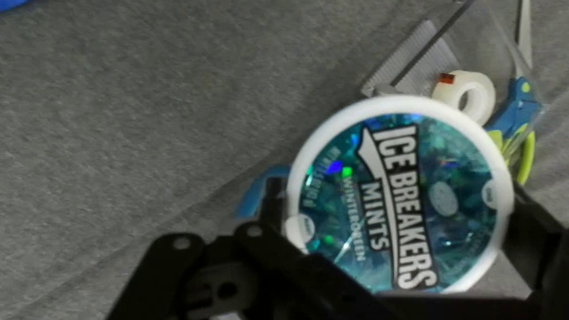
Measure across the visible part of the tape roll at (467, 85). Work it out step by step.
Physical size ~ 5.4 cm
Opposite edges: (440, 76), (494, 106)
Size in the image = sqrt((494 - 440)**2 + (106 - 76)**2) = 62 px
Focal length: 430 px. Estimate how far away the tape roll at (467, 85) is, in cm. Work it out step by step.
Distance from the camera = focal length * physical size / size in the image = 430 * 5.4 / 62 = 37.5 cm
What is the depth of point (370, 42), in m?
0.343
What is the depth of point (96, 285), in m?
0.315
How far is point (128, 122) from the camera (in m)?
0.292
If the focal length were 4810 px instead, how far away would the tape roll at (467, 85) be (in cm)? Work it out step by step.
Distance from the camera = focal length * physical size / size in the image = 4810 * 5.4 / 62 = 418.9 cm
